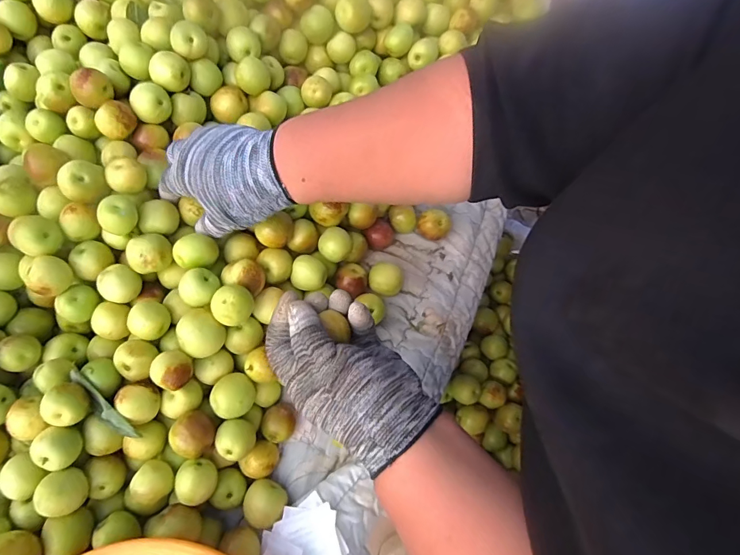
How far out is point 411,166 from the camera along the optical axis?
311 millimetres

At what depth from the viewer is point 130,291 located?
0.375 meters

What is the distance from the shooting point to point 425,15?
1.780 ft

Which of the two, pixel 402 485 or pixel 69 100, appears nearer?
pixel 402 485

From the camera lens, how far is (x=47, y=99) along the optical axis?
1.275ft

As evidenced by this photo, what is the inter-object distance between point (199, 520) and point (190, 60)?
44.1cm

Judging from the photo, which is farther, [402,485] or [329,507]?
[329,507]

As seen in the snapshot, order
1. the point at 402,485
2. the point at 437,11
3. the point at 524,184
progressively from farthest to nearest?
1. the point at 437,11
2. the point at 524,184
3. the point at 402,485

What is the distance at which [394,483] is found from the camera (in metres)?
0.275

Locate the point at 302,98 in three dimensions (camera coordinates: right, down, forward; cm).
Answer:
(-7.8, -20.5, 48.2)

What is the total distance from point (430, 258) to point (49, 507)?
418 millimetres

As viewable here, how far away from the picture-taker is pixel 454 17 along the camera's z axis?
0.545 meters

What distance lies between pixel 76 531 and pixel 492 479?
0.335 m

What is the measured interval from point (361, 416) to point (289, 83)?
40.1cm

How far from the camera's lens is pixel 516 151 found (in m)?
0.286

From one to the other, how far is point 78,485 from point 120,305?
0.152m

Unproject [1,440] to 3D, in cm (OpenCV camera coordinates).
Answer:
(-31.2, 13.9, 33.7)

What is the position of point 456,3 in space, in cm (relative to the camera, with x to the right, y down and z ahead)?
(11.0, -35.5, 56.5)

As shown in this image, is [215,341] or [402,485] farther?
[215,341]

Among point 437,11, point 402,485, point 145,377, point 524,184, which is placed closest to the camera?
point 402,485

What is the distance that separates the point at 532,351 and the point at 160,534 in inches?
12.39

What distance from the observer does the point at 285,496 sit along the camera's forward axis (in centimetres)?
38.8

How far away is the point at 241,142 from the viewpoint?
1.157ft
